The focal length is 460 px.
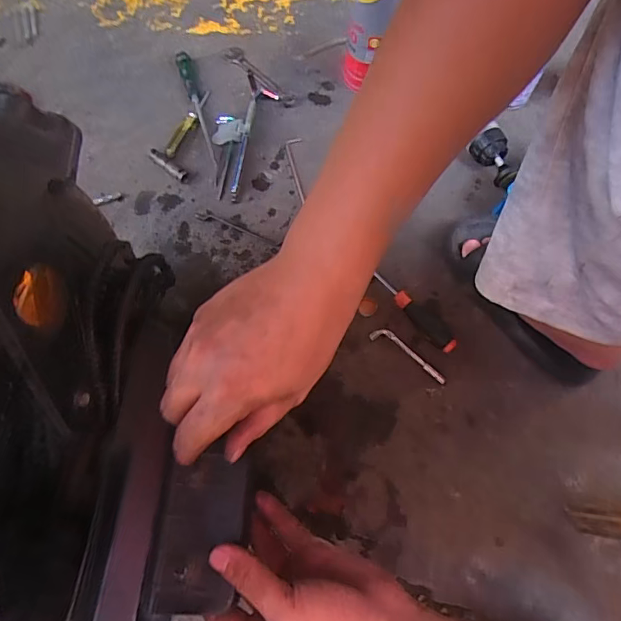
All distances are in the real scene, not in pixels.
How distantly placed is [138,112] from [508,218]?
633 millimetres

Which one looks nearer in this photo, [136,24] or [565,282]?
[565,282]

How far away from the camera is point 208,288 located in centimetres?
69.5

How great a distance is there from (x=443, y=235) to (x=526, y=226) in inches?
10.32

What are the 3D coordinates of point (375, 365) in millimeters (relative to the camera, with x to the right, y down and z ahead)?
(91, 78, 655)

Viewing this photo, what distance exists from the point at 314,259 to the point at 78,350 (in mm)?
196

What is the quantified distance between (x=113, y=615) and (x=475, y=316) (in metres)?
0.553

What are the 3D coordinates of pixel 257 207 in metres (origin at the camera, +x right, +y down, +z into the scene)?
(-0.083, -0.161, 0.730)

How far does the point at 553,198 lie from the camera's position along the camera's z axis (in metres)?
0.413

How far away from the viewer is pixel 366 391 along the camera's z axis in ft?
2.118

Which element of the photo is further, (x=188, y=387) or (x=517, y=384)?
(x=517, y=384)

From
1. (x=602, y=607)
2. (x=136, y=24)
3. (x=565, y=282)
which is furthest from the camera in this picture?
(x=136, y=24)

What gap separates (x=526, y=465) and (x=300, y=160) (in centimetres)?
56.0

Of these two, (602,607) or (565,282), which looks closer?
(565,282)

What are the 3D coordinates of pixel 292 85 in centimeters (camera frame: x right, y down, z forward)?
(-3.2, -38.7, 80.0)

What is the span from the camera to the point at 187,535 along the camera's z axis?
0.325 metres

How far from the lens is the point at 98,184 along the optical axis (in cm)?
73.6

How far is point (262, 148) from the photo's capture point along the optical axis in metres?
0.767

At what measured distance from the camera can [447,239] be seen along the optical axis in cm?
70.7

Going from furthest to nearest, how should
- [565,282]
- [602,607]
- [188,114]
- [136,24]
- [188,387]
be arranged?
[136,24] > [188,114] > [602,607] > [565,282] > [188,387]

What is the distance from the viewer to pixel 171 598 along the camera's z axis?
309mm

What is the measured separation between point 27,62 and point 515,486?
1.052 metres

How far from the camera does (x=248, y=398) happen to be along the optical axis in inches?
9.84
